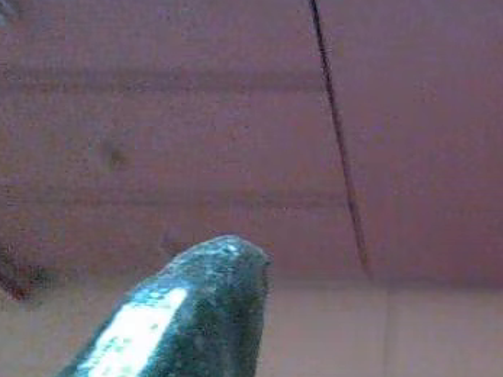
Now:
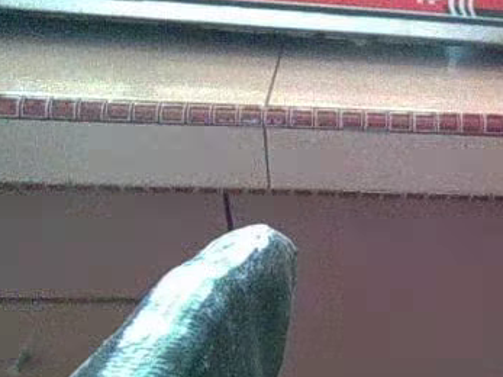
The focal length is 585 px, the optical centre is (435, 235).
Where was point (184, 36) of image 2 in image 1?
out of view
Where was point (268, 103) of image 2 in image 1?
out of view
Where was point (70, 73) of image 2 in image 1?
out of view
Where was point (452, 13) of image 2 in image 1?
out of view
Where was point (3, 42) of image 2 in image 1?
out of view
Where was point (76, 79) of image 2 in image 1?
out of view
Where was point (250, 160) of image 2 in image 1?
out of view
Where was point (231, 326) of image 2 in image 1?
on the gripper
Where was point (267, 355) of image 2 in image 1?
on the gripper
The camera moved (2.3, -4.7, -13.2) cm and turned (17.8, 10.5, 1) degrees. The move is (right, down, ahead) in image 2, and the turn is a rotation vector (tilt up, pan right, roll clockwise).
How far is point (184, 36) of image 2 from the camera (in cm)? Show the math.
Match in image 1: out of view, so can't triangulate
Estimated depth ≈ 56.1 cm
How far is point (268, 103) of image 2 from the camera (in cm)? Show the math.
Match in image 1: out of view, so can't triangulate
Estimated depth ≈ 46.8 cm
